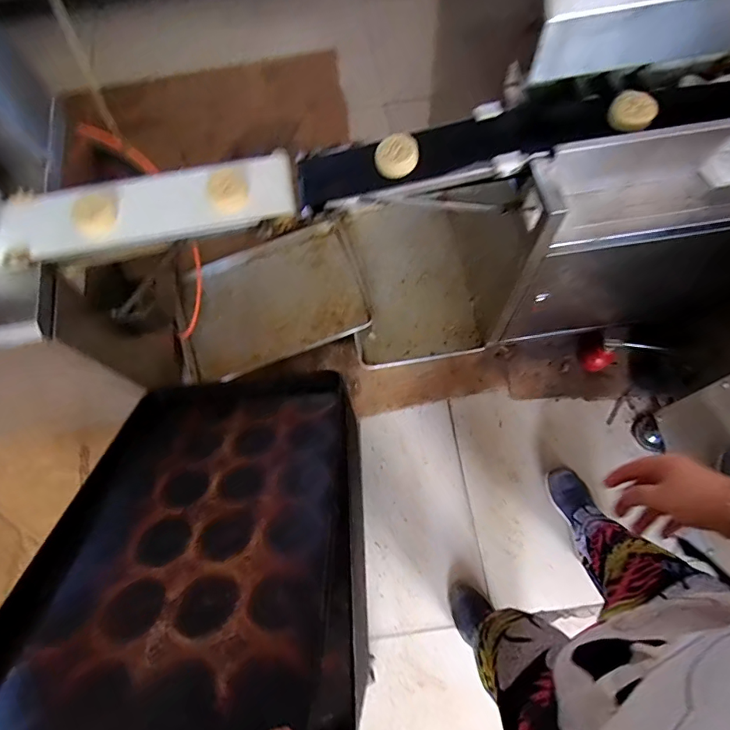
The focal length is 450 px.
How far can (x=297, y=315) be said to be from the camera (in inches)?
57.52

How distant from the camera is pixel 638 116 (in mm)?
764

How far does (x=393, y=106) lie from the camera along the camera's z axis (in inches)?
66.04

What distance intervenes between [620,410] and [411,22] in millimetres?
1921

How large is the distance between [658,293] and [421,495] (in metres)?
0.964

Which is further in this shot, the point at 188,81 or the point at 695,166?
the point at 188,81

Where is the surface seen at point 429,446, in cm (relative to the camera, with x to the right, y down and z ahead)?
(18.8, 23.9, 132.6)

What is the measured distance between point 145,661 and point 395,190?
0.765m

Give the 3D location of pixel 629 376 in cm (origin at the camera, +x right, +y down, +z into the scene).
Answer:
(79.1, 3.4, 135.7)

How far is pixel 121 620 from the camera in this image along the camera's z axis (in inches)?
21.03

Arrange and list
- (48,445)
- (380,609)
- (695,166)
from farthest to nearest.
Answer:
(48,445), (380,609), (695,166)

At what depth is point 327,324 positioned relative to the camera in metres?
1.436

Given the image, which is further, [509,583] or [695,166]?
[509,583]

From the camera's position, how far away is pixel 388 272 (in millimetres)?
1551

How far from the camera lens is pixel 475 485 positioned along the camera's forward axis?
4.220 ft

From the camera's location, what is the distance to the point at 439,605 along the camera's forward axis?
3.860 ft

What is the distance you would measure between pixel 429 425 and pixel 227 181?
850 millimetres

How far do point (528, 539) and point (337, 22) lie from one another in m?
2.386

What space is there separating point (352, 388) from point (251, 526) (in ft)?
2.488

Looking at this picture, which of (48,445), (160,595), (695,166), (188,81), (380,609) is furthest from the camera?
(188,81)

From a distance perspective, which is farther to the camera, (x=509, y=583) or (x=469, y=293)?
(x=469, y=293)

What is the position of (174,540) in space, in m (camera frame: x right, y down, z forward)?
(-0.268, 0.247, 0.638)

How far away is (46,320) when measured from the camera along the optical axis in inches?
31.20
